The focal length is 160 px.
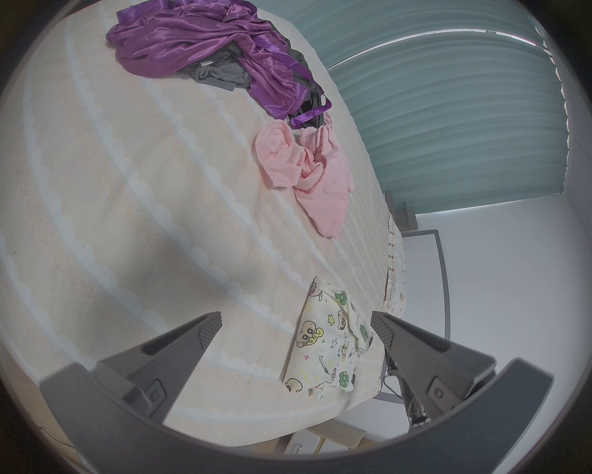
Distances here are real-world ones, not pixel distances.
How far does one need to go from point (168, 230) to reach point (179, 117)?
5.46 inches

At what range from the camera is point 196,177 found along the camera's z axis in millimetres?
156

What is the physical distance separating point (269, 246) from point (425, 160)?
5.408ft

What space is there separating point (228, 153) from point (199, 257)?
13.9cm

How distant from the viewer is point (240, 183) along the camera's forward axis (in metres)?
0.202

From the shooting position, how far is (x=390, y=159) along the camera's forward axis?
1.246m

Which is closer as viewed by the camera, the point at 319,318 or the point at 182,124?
the point at 182,124

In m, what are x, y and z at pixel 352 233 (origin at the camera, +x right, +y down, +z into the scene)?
(0.184, -0.011, 0.495)

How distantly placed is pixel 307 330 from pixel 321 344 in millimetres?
35

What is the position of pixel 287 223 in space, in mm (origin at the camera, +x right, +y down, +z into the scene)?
(-12, -22, 265)

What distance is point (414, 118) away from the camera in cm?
88.5

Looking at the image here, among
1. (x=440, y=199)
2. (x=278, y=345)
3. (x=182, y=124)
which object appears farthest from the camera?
(x=440, y=199)

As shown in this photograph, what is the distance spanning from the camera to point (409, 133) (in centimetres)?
99.5

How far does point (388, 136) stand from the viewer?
1.096 meters

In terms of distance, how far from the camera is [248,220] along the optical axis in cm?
20.6

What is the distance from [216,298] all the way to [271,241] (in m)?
0.110

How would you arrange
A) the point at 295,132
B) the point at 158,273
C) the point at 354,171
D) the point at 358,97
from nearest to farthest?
the point at 158,273 → the point at 295,132 → the point at 354,171 → the point at 358,97

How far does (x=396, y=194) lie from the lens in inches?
60.88

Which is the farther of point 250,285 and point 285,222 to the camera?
point 285,222

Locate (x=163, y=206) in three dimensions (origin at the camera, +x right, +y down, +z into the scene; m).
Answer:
(-0.127, -0.030, 0.127)

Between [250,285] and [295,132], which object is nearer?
[250,285]

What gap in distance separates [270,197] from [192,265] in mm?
149

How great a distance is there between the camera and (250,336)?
18.3 cm
